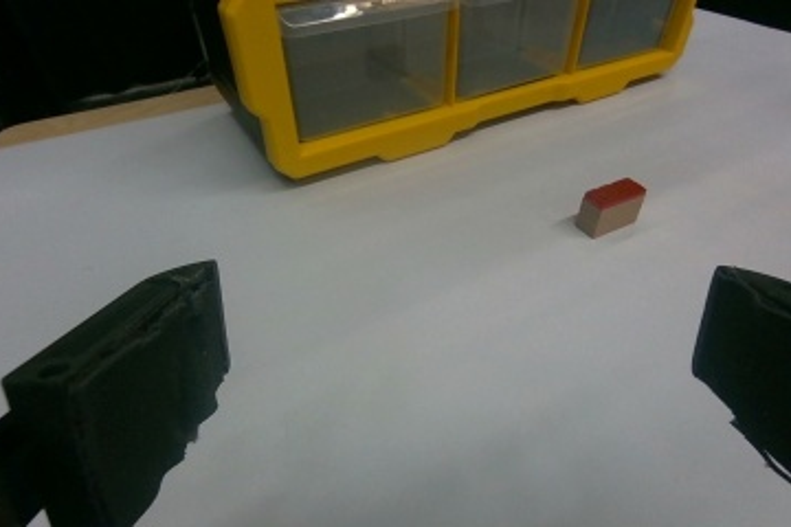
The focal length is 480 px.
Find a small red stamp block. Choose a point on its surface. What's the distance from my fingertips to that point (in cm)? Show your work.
Where the fingertips would meet: at (458, 291), depth: about 11.2 cm
Small red stamp block: at (611, 203), depth: about 26.3 cm
Forward = object depth - fingertip depth = 26.3 - 11.2 = 15.1 cm
Right of the fingertips: about 9.9 cm
Down from the fingertips: about -4.0 cm
Straight-line distance = sqrt(forward^2 + right^2 + down^2) = sqrt(15.1^2 + 9.9^2 + (-4.0)^2) = 18.5 cm
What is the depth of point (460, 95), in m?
0.346
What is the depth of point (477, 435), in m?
0.184
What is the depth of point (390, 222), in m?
0.285
